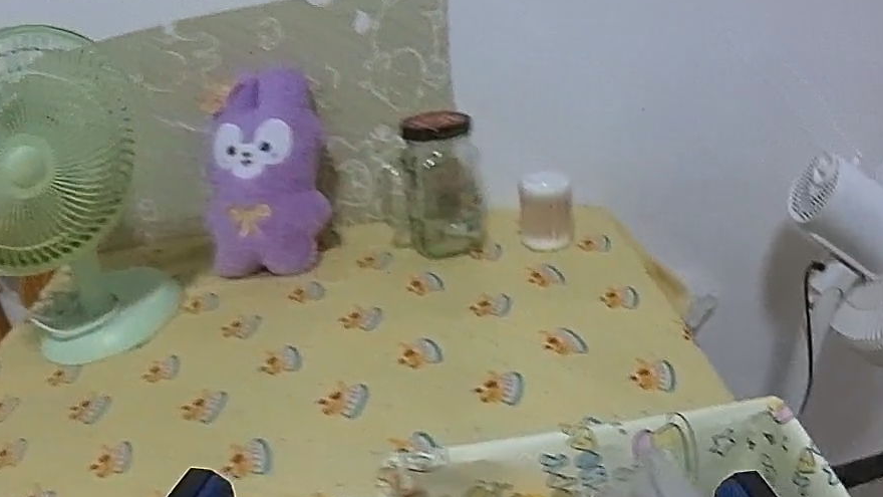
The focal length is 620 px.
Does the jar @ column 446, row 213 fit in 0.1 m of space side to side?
Yep
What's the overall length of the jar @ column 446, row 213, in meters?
0.151 m
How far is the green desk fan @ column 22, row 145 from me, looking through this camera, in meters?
0.380 m
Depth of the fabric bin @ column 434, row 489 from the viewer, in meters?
0.271 m
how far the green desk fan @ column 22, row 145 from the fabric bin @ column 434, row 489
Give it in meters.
0.410 m
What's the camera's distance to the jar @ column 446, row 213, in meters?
0.632 m
